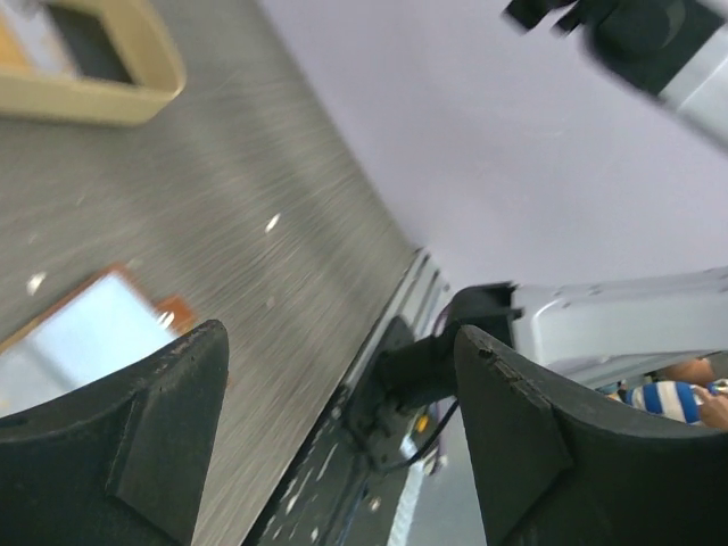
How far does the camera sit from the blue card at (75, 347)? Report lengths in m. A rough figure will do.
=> about 0.24 m
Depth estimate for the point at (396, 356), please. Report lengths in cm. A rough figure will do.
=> about 48 cm
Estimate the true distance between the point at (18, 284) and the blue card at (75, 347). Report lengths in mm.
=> about 45 mm
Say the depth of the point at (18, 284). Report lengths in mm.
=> about 246 mm
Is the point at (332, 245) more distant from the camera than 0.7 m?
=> no
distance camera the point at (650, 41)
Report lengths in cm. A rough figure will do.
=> about 30 cm
